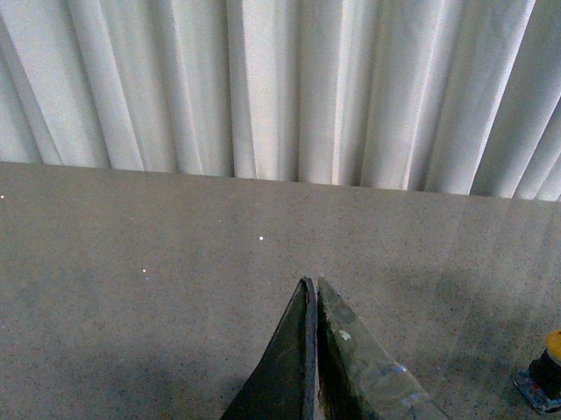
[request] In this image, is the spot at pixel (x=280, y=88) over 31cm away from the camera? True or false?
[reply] true
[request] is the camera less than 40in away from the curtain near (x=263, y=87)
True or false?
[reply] true
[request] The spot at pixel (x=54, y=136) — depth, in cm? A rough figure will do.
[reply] 70cm
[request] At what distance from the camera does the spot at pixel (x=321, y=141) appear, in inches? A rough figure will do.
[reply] 25in
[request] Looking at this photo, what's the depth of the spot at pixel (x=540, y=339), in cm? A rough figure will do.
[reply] 38cm
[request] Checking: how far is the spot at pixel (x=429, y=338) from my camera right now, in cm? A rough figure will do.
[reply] 38cm
